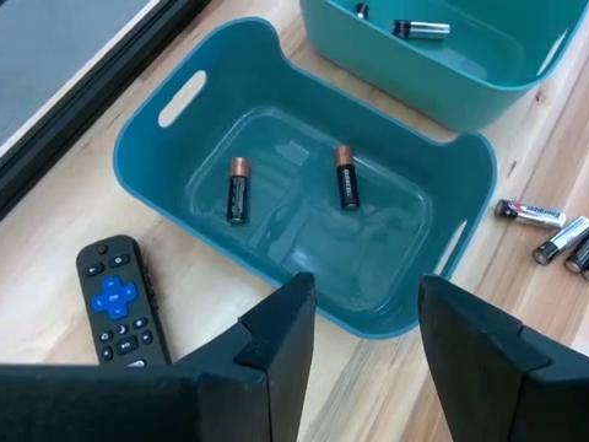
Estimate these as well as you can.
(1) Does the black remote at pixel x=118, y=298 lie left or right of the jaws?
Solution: Left.
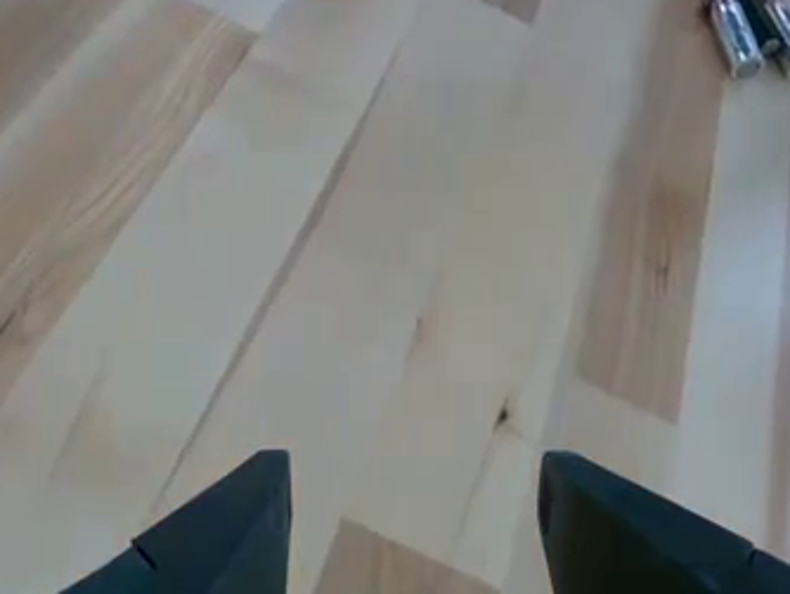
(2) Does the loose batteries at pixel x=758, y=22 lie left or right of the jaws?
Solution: Right.
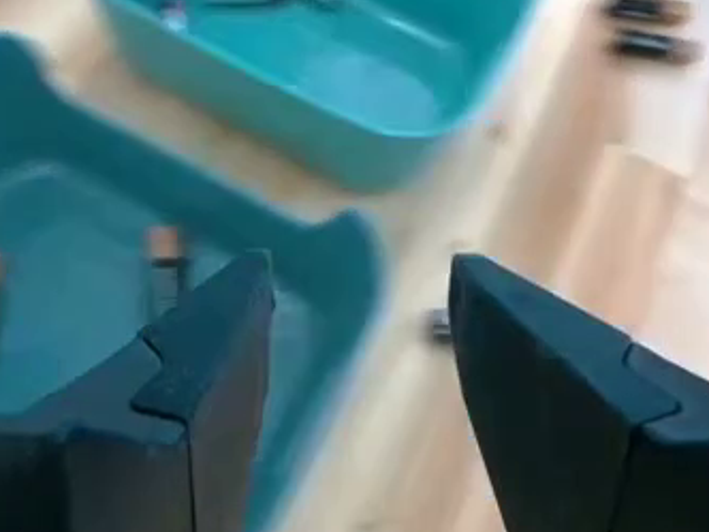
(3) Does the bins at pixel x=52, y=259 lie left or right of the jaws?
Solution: Left.
